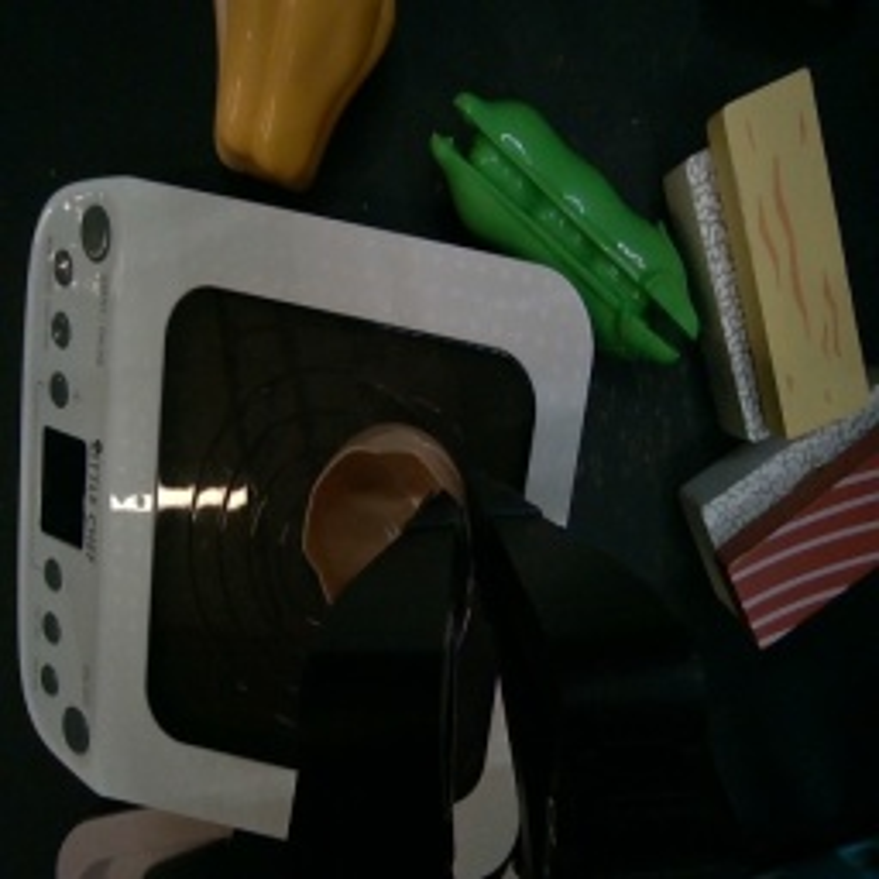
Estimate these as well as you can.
- After turning the printed photo 180 degrees, which side of the green pea pod is the wooden block located at (767,145) on, left or right?
- Left.
- Suppose the green pea pod is pushed on its right side, camera view. Does it slide toward the orange pepper located at (290,70)?
- Yes.
- Asked to hand over the left-hand one of the two as seen in the picture, which would you give, the wooden block located at (767,145) or the orange pepper located at (290,70)?
- The orange pepper.
